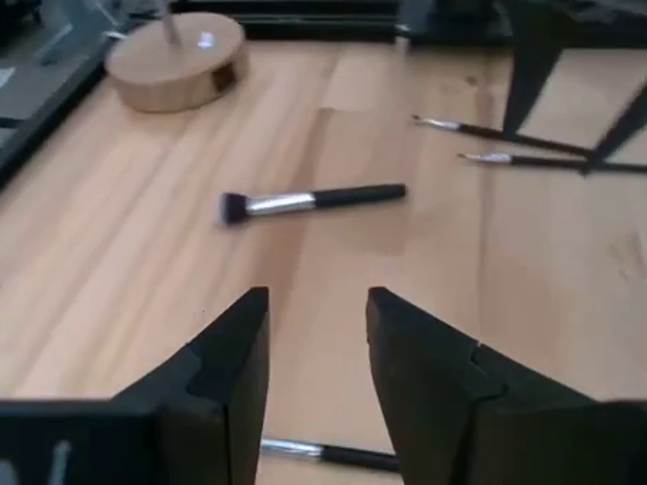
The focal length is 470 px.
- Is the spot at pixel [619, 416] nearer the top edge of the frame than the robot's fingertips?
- no
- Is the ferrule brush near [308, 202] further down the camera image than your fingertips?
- no
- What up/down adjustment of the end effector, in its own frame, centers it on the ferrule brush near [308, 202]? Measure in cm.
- down by 3.9 cm
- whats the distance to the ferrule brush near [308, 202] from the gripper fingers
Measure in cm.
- 22.6 cm
